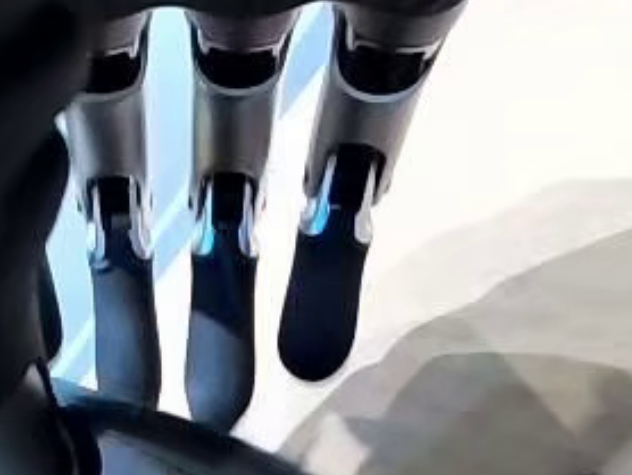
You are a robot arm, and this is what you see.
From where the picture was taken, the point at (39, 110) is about 62 millimetres away.
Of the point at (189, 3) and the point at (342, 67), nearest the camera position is the point at (189, 3).
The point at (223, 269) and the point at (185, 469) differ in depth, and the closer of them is the point at (185, 469).
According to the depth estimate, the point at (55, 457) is 94 millimetres from the camera.
